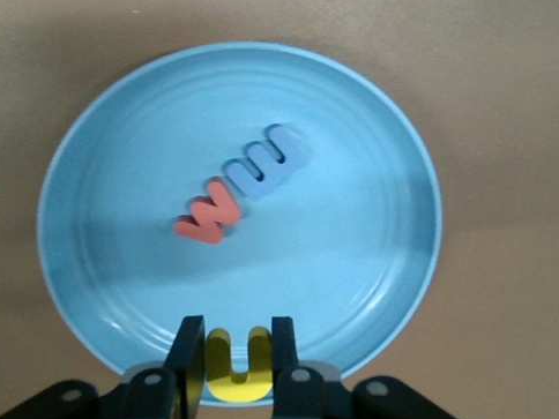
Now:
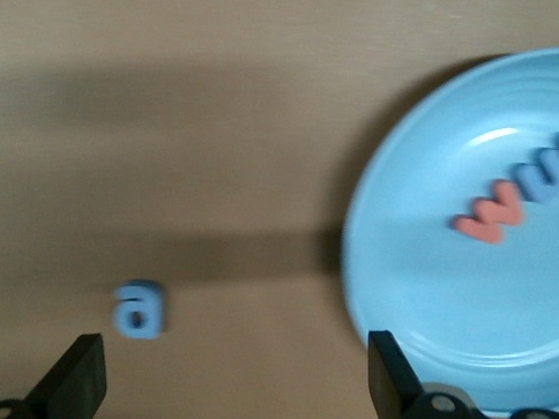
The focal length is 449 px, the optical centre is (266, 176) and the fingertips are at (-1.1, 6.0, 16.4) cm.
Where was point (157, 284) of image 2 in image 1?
out of view
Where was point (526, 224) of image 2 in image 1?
[243, 222]
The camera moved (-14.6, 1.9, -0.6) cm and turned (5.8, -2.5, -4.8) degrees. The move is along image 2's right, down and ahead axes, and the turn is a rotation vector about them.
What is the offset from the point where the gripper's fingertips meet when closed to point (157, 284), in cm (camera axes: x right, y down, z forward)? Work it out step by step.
Same point in image 1: out of view, so can't triangulate
Depth by eye: about 25.4 cm
Right of the camera = (x - centre x) * depth / focal length = (157 - 266) * 25.4 / 449 = -6.2 cm
Down from the camera = (y - centre y) * depth / focal length = (284 - 176) * 25.4 / 449 = 6.1 cm
From the fingertips = (right, down, depth) - fingertips = (-6.2, 6.1, 25.4) - (-1.1, 6.0, 16.4) = (-5.1, 0.1, 9.0) cm
Between the fingers? no
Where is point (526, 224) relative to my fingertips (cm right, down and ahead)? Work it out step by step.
Same point in image 1: (243, 222)
Lens distortion: small
With the camera's turn undone = (243, 222) rotated by (-5.8, 2.5, 4.8) degrees = (257, 267)
Shift in x = 257 - 526 = -269 px
Pixels from centre = 257 - 266 = -9 px
Depth = (focal length * move right - pixels from centre * move ahead) / shift = (449 * (-14.6) - (-9) * (-0.6)) / (-269) = (-6555.4 - 5.4) / (-269) = -6560.8 / (-269) = 24.4 cm
Right of the camera: about 14.3 cm
Down from the camera: about 2.7 cm
From the fingertips = (right, down, depth) - fingertips = (14.3, 2.7, 24.4) - (-1.1, 6.0, 16.4) = (15.4, -3.3, 8.0) cm
Between the fingers? no
